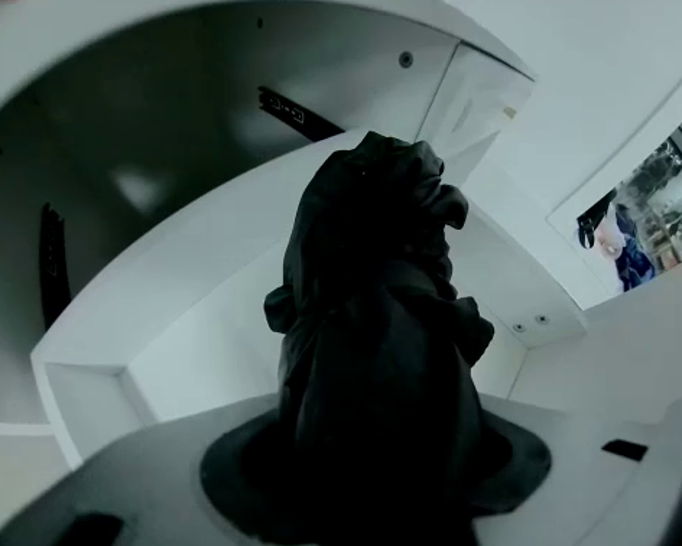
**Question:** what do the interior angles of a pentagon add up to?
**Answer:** they add up to 540 degrees.

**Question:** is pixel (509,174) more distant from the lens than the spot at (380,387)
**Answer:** Yes.

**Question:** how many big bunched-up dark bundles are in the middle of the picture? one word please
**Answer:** one

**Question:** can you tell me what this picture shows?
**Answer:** it's a wide-angle, close-up view of a crumpled black bundle in front of white panels that look like part of a cabinet or shelf, with a cluttered area visible off to the right.

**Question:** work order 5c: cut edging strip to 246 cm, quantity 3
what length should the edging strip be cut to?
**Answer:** the edging strip should be cut to 246 cm.

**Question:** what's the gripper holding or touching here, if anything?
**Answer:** some bunched-up black fabric-like material

